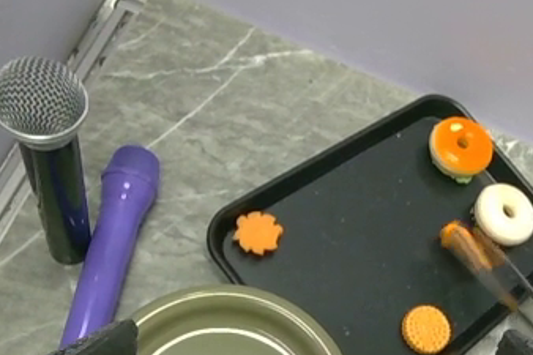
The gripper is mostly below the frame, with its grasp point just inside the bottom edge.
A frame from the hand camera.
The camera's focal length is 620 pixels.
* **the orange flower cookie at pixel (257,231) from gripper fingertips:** 17.1 inches
